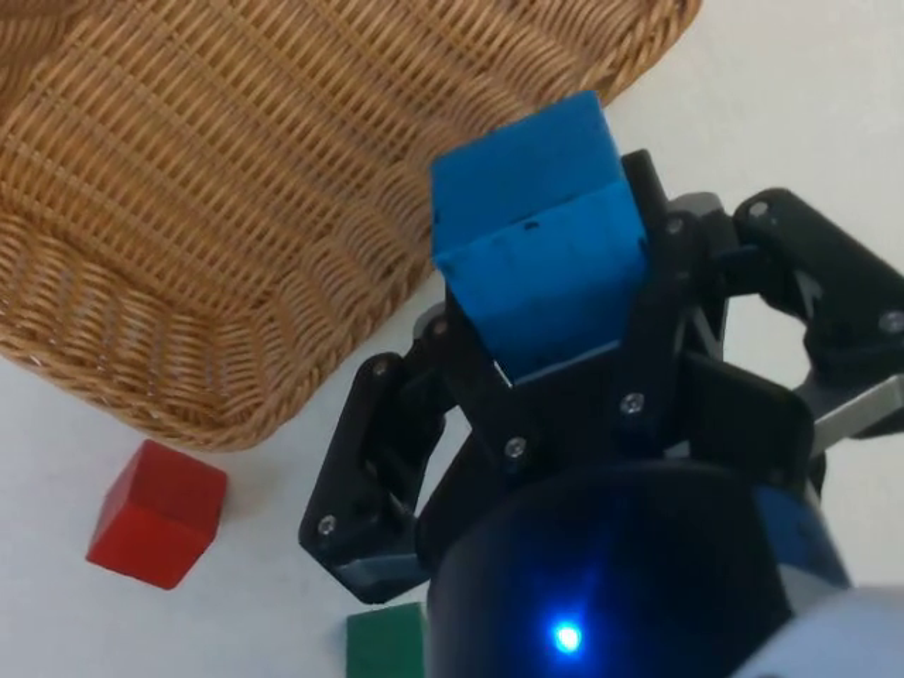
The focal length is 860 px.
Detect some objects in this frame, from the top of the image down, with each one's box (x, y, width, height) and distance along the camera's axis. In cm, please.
- wicker basket: [0, 0, 699, 451], 37.7 cm
- red cube: [88, 441, 139, 148], 43.4 cm
- green cube: [346, 603, 81, 75], 53.8 cm

